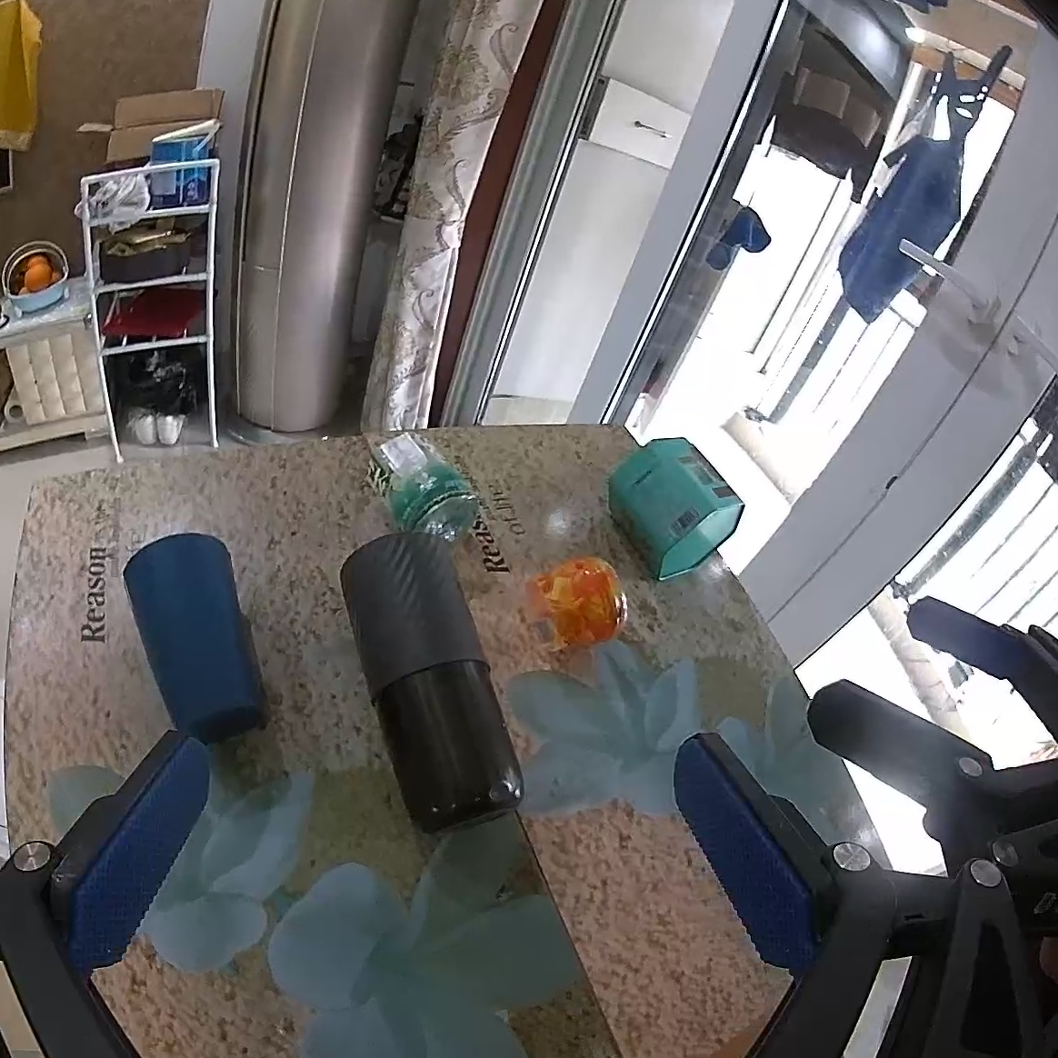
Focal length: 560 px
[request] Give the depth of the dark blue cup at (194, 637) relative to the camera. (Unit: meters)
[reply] Close to 0.288 meters.
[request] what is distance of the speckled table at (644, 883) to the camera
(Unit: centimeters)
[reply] It's 31.2 centimeters away.
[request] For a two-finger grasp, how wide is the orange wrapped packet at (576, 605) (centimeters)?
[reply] I'd put it at 6.1 centimeters.
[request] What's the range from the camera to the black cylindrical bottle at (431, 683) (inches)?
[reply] Approximately 11.7 inches.
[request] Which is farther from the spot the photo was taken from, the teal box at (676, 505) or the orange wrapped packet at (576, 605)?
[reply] The teal box.
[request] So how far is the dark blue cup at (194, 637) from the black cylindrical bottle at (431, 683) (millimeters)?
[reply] Roughly 135 millimeters in a straight line.
